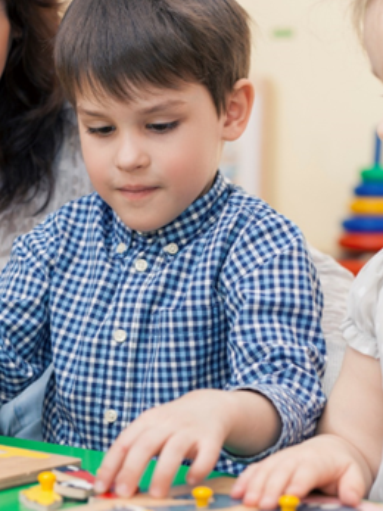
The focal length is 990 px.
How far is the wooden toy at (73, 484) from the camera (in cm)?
72.0
